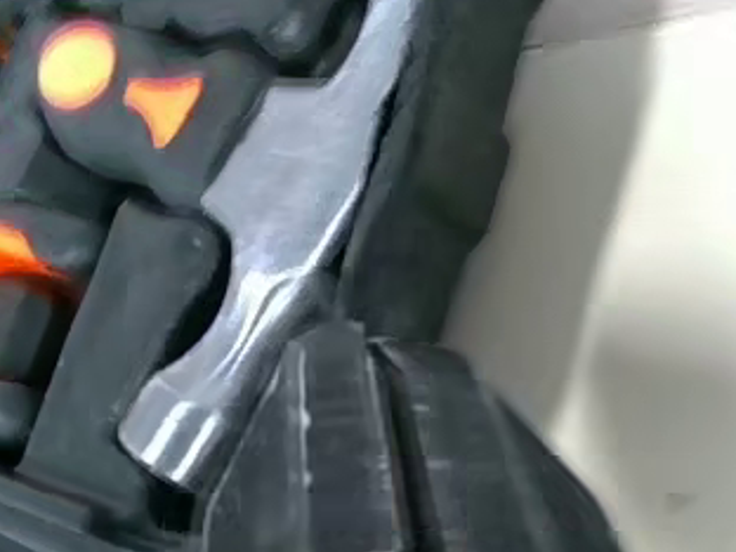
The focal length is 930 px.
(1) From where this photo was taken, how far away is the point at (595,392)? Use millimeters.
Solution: around 119 mm
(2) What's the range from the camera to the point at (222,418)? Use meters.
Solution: around 0.130 m
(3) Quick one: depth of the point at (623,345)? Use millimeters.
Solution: around 120 mm
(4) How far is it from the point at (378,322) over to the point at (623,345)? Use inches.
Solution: around 1.2 in
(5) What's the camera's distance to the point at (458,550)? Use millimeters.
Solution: around 65 mm
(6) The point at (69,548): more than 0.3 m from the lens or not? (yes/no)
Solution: no
